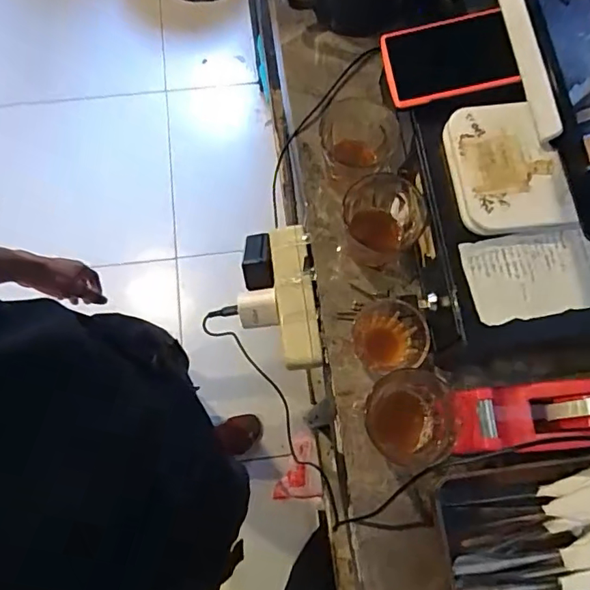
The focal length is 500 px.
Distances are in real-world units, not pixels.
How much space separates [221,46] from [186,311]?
0.896m

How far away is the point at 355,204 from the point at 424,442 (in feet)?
0.762

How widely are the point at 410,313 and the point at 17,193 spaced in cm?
159.3

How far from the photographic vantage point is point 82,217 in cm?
165.6

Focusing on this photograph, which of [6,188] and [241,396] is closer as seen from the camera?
[241,396]

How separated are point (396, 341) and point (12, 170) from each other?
1598 mm

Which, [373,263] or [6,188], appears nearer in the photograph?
[373,263]

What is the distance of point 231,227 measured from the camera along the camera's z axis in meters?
1.668

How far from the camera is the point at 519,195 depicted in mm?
426

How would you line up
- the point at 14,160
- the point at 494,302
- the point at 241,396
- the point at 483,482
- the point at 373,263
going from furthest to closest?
1. the point at 14,160
2. the point at 241,396
3. the point at 373,263
4. the point at 483,482
5. the point at 494,302

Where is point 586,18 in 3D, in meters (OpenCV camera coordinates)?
(0.173, -0.164, 0.294)

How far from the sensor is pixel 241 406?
132.9 cm

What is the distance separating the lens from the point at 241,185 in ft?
5.448

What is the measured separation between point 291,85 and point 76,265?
15.21 inches

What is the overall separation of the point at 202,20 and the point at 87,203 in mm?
720

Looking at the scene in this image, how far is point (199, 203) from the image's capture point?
166.2 cm

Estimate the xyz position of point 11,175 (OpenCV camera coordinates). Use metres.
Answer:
(-0.924, -0.389, 1.619)

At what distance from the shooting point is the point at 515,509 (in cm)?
44.7

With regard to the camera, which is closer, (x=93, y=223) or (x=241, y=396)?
(x=241, y=396)

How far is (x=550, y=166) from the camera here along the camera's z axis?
432mm

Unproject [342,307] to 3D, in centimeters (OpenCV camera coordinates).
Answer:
(4.9, 1.3, 51.4)

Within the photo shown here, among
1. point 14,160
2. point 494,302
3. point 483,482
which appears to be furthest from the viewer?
point 14,160

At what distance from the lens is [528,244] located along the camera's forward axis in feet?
1.404
